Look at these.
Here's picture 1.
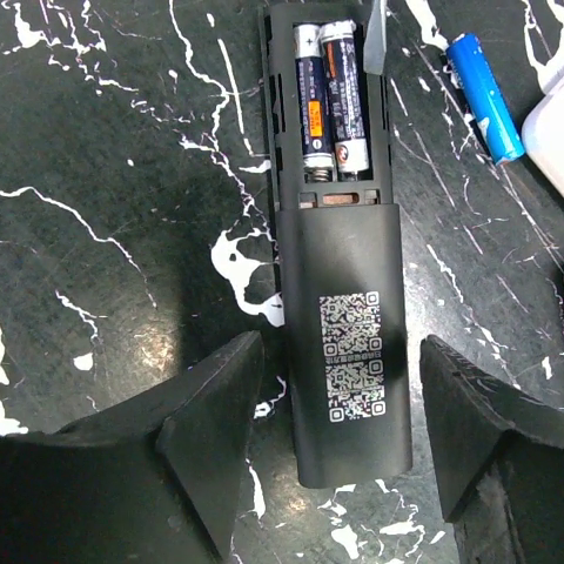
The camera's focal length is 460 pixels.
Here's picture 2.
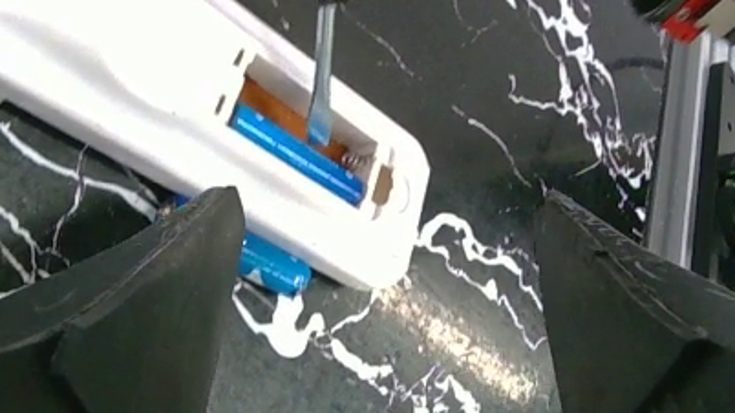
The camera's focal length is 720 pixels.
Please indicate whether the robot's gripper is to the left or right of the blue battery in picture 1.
left
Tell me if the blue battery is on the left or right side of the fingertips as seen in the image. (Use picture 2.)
left
